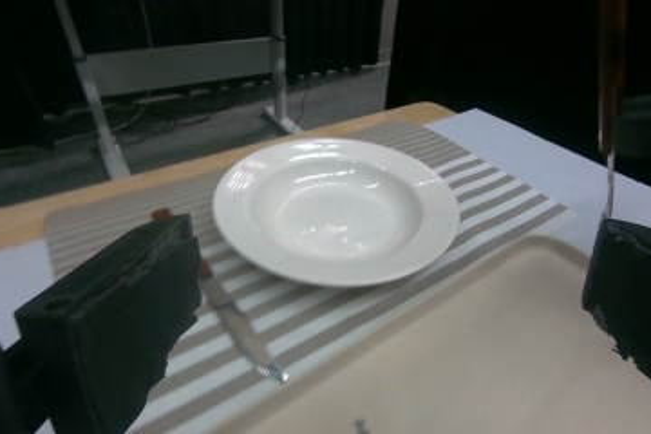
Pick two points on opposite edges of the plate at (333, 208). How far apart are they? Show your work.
Actual span ~ 20.5 cm
Edges: (214, 212), (458, 212)
Span in pixels = 458 - 214 = 244 px
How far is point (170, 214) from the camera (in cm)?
35.3
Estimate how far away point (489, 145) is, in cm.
53.0
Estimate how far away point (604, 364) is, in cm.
27.2
